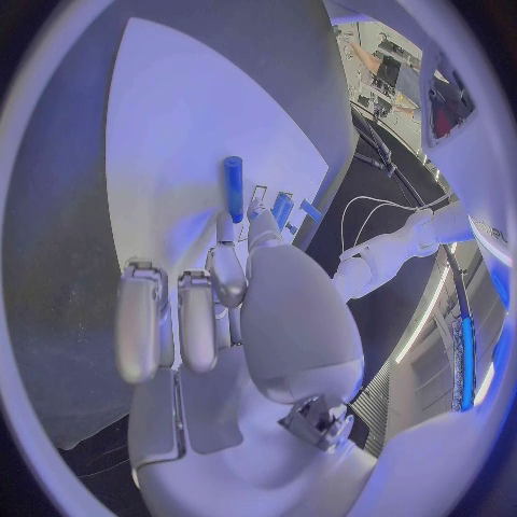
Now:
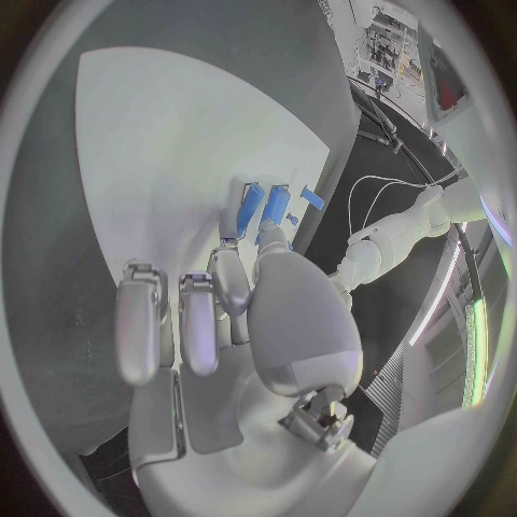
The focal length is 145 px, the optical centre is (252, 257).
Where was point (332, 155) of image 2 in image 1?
[330, 173]
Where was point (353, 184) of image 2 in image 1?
[347, 204]
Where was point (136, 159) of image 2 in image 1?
[161, 137]
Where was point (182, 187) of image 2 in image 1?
[199, 176]
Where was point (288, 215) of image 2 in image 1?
[287, 224]
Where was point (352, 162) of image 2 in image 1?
[347, 182]
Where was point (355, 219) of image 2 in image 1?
[347, 237]
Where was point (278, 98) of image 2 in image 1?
[290, 111]
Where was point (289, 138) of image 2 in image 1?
[295, 150]
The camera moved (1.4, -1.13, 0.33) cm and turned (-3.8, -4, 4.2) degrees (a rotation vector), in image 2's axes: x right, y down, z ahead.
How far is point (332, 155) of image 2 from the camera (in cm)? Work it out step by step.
Match in image 1: (330, 173)
Lens distortion: too large to triangulate
Estimated depth ≈ 30.9 cm
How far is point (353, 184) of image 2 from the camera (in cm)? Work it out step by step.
Match in image 1: (347, 204)
Lens distortion: too large to triangulate
Estimated depth ≈ 55.4 cm
